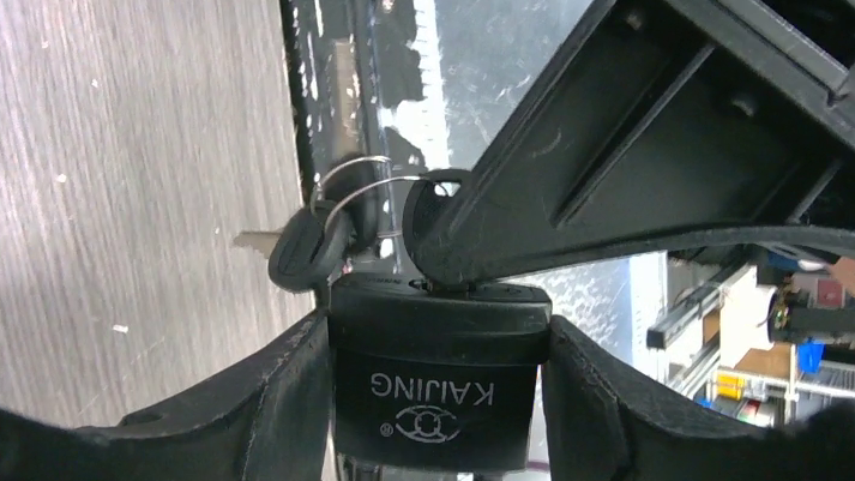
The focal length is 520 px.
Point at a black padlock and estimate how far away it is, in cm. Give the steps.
Pixel: (440, 349)
Edges: (335, 367), (535, 381)
Size in pixels = sqrt((535 - 335)^2 + (381 - 367)^2) = 200 px
Physical size: about 5.0 cm
Depth = focal length * physical size / size in pixels = 520 * 5.0 / 200 = 13.0 cm
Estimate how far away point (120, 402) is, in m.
0.267
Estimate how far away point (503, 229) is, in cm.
12.4
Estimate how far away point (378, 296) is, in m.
0.124
